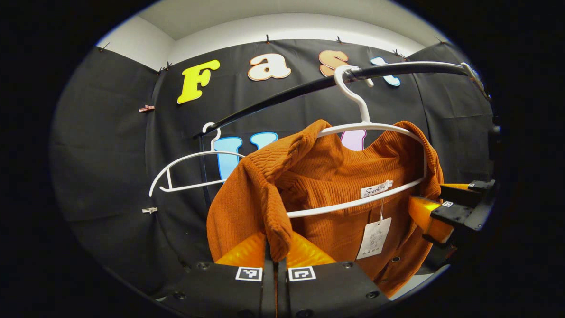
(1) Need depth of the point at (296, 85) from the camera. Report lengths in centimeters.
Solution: 74.9 cm
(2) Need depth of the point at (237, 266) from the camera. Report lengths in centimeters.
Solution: 6.9 cm
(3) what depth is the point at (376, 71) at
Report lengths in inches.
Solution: 5.5 in
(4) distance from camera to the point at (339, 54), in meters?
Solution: 0.732 m
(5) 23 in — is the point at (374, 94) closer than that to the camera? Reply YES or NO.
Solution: NO
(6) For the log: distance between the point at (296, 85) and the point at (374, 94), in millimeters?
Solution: 482 mm
